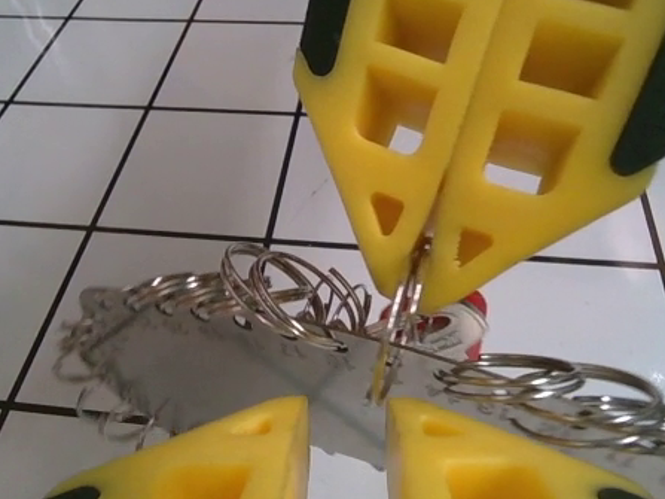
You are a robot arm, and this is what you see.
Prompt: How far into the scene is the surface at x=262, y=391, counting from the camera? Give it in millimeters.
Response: Maybe 127 millimeters.

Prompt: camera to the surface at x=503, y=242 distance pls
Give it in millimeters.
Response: Looks like 83 millimeters.

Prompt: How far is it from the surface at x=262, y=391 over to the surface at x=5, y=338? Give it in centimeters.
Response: That's roughly 22 centimeters.

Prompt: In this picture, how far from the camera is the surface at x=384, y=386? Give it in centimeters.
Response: That's 11 centimeters.

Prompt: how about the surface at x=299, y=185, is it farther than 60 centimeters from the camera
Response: no

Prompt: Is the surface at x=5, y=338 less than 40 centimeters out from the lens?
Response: yes

